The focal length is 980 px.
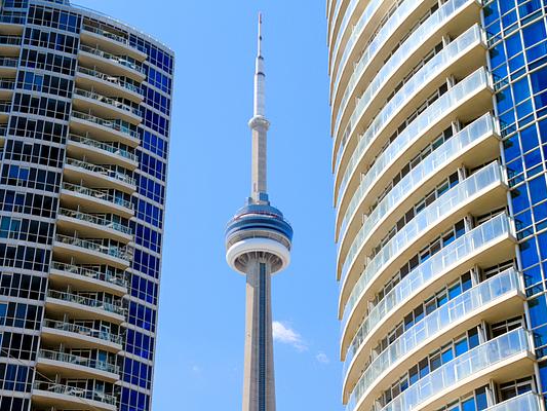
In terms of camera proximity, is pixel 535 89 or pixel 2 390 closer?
pixel 535 89

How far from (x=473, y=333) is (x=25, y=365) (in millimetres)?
44441

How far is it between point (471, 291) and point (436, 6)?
63.3 feet

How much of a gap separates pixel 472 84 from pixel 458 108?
1.43 metres

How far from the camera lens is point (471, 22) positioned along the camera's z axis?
176 feet

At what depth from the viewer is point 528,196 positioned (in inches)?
1789

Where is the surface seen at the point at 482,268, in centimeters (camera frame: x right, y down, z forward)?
(1020, 308, 4769)

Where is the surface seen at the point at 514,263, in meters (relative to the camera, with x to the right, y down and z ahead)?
(11.21, 2.70, 45.51)

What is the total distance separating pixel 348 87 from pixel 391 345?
2119 centimetres

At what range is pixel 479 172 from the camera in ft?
159

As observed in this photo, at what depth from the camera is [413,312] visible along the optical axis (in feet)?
173

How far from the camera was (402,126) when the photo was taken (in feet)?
192

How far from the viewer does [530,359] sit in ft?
137

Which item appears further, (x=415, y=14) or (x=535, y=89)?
(x=415, y=14)

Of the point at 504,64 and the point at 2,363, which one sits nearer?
the point at 504,64

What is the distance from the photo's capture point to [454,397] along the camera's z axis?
151ft

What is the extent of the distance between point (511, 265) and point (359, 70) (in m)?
22.9

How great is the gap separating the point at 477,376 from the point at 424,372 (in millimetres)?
6205

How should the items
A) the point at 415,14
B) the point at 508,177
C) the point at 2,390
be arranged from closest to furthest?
the point at 508,177
the point at 415,14
the point at 2,390

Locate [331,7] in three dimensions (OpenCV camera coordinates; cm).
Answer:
(444, -1500, 7431)

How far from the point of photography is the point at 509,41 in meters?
49.8

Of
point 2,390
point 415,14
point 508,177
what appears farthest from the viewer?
point 2,390

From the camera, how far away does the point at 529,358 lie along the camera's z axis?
41818mm
